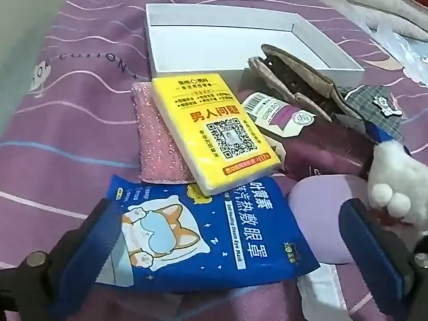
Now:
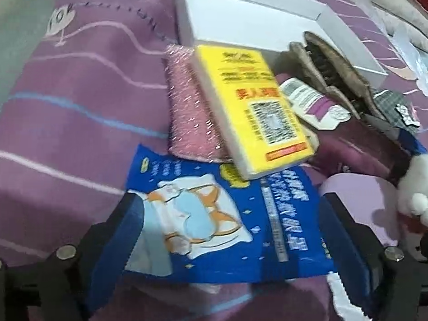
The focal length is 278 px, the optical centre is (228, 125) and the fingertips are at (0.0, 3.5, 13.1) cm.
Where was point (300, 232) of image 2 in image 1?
[261, 239]
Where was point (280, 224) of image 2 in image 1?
[240, 233]
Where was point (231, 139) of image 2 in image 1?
[189, 159]
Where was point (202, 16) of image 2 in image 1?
[169, 50]
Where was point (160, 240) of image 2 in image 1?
[125, 256]
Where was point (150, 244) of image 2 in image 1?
[115, 260]
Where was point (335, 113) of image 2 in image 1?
[299, 118]
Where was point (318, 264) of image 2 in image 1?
[279, 269]
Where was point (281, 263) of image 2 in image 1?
[240, 270]
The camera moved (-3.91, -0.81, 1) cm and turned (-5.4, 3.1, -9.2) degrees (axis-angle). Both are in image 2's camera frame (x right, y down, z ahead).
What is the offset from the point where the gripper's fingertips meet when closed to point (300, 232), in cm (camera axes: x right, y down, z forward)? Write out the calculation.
Match in image 1: (261, 239)
Lens distortion: significant, but it mostly cancels in the depth
With the camera's turn undone = (261, 239) rotated by (5.4, -3.1, 9.2) degrees = (229, 212)
Parallax in x = 229 - 300 = -71 px
Pixels from centre = 229 - 228 = 1 px
Depth = (focal length * move right - pixels from centre * move ahead) / parallax = (278 * (-3.91) - 1 * 1) / (-71) = (-1086.98 - 1) / (-71) = -1087.98 / (-71) = 15.3 cm
Right of the camera: about 4.4 cm
Down from the camera: about 6.4 cm
Offset = (right, down, depth) - fingertips = (4.4, 6.4, 15.3) - (0.0, 3.5, 13.1) = (4.4, 2.9, 2.2) cm
Would the fingertips close on that exact spot? no
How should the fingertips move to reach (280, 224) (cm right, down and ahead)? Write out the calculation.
Match in image 1: (240, 233)
Lens distortion: small
With the camera's turn undone = (240, 233) rotated by (5.4, -3.1, 9.2) degrees = (210, 203)
Parallax in x = 210 - 280 = -70 px
Pixels from centre = 210 - 228 = -18 px
Depth = (focal length * move right - pixels from centre * move ahead) / parallax = (278 * (-3.91) - (-18) * 1) / (-70) = (-1086.98 - (-18)) / (-70) = -1068.98 / (-70) = 15.3 cm
Right of the camera: about 3.1 cm
Down from the camera: about 5.8 cm
Offset = (right, down, depth) - fingertips = (3.1, 5.8, 15.3) - (0.0, 3.5, 13.1) = (3.1, 2.3, 2.2) cm
Would the fingertips close on that exact spot? no
